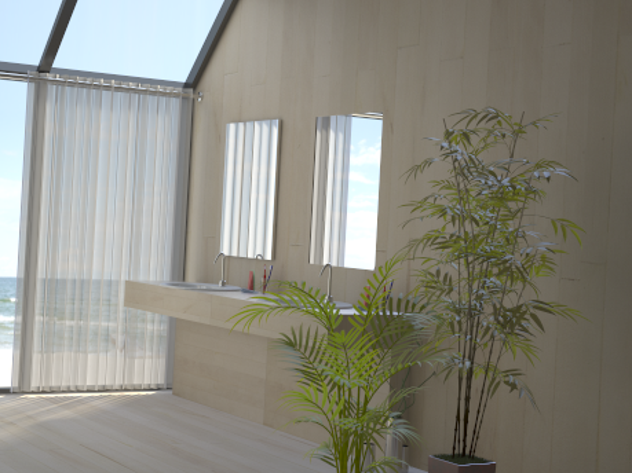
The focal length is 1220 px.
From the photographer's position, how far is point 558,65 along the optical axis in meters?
5.55

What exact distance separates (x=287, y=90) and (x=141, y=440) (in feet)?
7.65

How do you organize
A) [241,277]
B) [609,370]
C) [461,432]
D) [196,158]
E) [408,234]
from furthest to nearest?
1. [196,158]
2. [241,277]
3. [408,234]
4. [461,432]
5. [609,370]

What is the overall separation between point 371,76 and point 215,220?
1887 mm

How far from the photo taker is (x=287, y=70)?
7468 millimetres

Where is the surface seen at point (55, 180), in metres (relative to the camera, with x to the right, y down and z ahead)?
(-1.70, -0.37, 7.88)

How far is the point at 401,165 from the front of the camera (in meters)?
6.48

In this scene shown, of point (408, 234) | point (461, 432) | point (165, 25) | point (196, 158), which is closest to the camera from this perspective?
point (461, 432)

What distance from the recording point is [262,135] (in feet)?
25.1

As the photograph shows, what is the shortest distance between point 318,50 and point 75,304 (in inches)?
93.5

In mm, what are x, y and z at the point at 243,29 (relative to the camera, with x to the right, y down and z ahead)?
(-479, -1358, 7940)

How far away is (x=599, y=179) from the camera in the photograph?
532 centimetres

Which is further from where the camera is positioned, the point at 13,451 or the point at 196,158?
the point at 196,158

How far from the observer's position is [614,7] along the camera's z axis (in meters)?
5.28

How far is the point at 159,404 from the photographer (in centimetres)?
780

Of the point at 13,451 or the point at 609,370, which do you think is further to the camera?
the point at 13,451

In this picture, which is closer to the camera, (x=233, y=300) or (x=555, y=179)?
(x=555, y=179)

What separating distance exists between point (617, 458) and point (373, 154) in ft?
7.36

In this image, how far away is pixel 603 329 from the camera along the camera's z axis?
17.3 feet

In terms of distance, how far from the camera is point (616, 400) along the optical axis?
520 centimetres

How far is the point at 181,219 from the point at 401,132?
2364mm

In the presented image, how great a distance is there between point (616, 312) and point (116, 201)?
394cm

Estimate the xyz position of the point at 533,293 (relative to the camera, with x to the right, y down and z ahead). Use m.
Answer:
(0.98, 0.26, 5.63)
